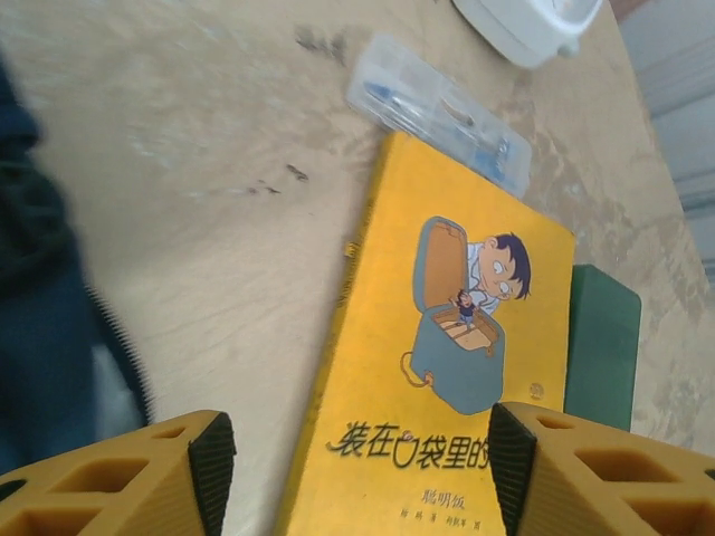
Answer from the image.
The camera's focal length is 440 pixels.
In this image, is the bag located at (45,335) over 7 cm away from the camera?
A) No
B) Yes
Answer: B
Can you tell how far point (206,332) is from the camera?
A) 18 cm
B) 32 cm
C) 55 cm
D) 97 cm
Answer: A
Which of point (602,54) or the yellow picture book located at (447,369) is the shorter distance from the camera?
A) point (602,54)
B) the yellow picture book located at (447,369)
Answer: B
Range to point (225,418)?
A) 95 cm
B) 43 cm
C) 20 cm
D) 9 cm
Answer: D
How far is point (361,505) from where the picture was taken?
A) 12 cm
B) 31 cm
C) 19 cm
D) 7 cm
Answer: C
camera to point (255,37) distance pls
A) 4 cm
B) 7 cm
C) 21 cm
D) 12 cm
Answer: C
